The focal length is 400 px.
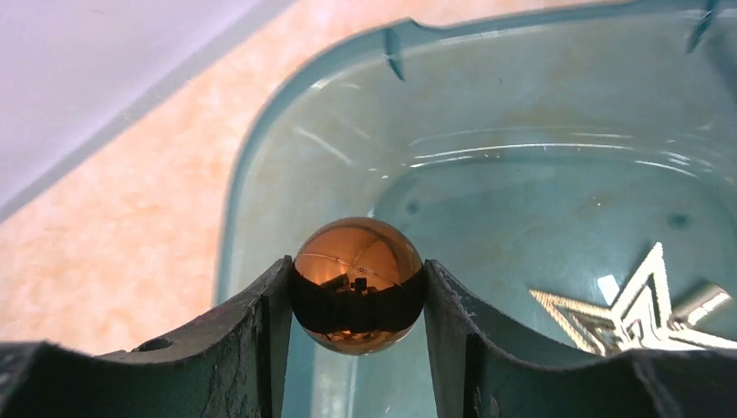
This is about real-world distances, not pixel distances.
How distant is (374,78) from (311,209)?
115 millimetres

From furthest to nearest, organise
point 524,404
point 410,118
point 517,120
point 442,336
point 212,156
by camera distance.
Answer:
point 212,156 → point 410,118 → point 517,120 → point 442,336 → point 524,404

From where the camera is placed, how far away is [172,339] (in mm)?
77

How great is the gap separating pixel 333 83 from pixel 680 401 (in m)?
0.161

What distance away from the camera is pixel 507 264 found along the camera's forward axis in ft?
0.675

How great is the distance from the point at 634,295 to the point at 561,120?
0.299 feet

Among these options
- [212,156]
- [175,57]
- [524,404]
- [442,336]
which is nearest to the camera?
[524,404]

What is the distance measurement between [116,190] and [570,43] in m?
0.369

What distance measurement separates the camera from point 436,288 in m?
0.114

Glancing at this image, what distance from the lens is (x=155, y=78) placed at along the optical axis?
34.6cm

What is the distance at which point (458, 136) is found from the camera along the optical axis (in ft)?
0.734

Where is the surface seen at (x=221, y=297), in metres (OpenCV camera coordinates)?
(-0.066, 0.040, 0.177)

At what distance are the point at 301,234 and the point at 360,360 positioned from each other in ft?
0.290

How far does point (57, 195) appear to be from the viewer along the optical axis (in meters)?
0.392

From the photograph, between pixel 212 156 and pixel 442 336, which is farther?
pixel 212 156

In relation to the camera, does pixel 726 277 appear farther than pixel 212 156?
No

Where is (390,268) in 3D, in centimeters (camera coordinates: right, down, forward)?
(0.7, 1.8, 12.2)

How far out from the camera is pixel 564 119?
201 millimetres

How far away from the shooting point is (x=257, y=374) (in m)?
0.085

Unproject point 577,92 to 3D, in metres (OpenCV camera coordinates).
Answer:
(0.107, -0.059, 0.199)

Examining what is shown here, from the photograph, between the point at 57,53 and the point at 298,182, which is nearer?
the point at 298,182

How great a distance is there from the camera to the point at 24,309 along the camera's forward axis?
0.397m

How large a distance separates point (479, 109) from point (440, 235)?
2.92 inches
